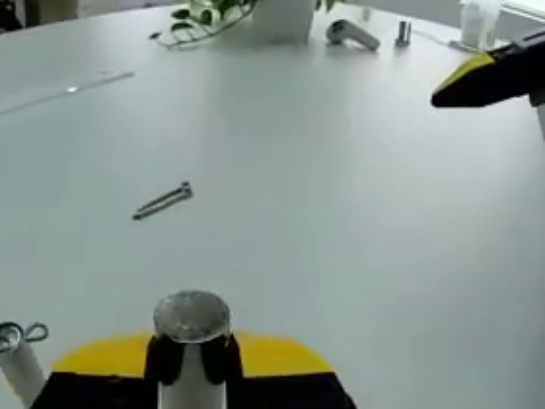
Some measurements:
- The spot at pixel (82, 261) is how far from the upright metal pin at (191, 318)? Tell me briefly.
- Looks like 6.1 in.
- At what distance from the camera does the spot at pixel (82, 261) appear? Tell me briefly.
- Approximately 9.0 in.
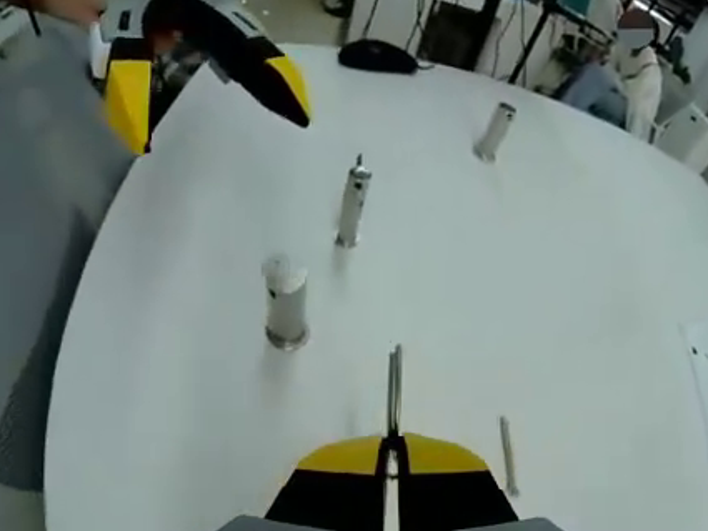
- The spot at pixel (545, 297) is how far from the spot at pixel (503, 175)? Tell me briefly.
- Looks like 5.7 in.
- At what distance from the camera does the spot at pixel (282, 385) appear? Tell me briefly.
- Approximately 7.5 in.
